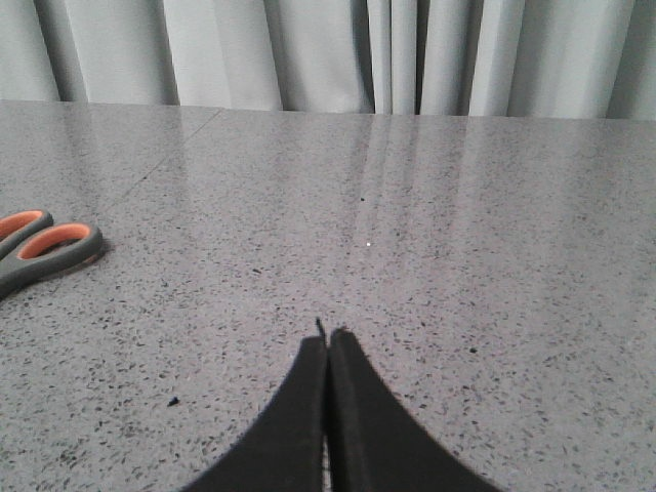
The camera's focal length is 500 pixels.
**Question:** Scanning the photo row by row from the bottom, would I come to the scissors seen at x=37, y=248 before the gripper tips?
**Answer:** no

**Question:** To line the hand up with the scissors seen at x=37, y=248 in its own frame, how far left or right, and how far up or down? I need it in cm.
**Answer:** left: 17.1cm; down: 4.1cm

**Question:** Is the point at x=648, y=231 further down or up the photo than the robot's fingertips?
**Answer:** up

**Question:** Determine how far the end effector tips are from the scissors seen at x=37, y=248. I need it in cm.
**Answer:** 25.1cm

